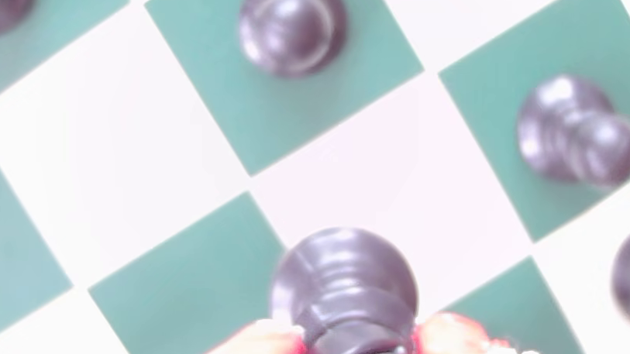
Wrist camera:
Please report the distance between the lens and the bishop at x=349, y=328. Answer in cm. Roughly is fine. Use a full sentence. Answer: The estimated depth of the bishop at x=349, y=328 from the camera is 11 centimeters.
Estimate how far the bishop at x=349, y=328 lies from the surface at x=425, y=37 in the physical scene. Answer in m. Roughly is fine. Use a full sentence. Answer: As the crow flies, the surface at x=425, y=37 to the bishop at x=349, y=328 is 0.07 meters.
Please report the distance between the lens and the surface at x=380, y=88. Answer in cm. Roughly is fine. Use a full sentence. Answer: Seen from the camera, the surface at x=380, y=88 lies at a depth of 16 centimeters.
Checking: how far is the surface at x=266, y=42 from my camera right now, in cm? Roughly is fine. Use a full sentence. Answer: The distance from the camera to the surface at x=266, y=42 is 14 centimeters.
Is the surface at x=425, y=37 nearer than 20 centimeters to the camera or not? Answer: Yep
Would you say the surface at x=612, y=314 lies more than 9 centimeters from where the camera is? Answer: Yep
